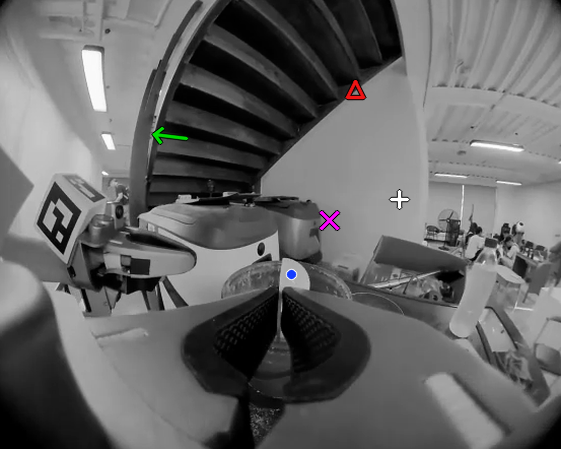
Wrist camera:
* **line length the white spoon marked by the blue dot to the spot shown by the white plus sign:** 55.6 inches
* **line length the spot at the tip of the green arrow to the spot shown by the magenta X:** 64.0 inches
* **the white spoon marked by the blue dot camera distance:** 5.2 inches
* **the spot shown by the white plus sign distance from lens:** 43.2 inches
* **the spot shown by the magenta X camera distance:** 58.5 inches
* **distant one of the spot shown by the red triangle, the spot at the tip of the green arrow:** the spot shown by the red triangle
